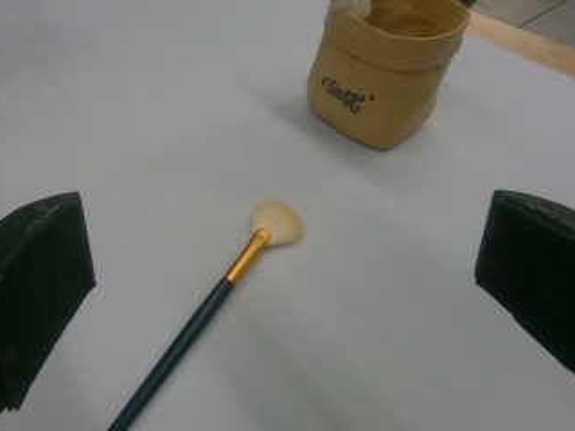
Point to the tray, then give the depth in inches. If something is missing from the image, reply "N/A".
N/A

